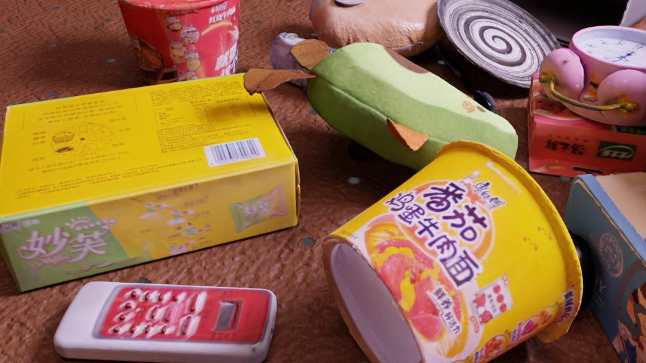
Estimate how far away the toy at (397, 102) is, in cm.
55.7
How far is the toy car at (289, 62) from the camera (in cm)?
69.3
